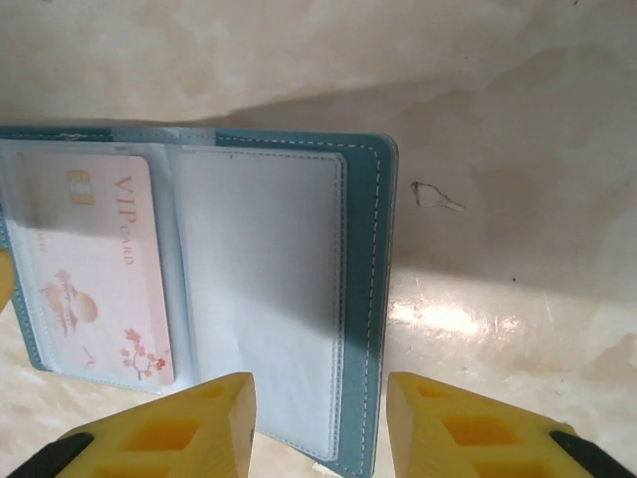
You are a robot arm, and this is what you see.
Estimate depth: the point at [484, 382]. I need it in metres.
0.133 metres
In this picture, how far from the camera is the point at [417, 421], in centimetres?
6.8 centimetres
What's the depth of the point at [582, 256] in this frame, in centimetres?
11.4 centimetres
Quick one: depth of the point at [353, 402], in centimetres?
11.5 centimetres
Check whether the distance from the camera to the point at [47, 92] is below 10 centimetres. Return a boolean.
False
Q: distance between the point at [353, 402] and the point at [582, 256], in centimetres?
8.0 centimetres
